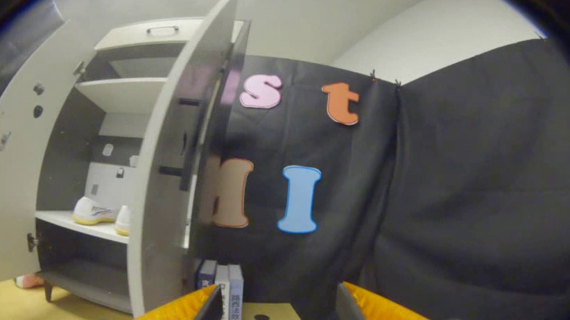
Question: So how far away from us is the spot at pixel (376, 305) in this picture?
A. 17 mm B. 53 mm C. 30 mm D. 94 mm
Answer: D

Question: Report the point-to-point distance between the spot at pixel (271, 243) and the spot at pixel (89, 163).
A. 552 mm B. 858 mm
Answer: B

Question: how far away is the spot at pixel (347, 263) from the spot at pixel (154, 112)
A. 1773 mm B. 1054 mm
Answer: B

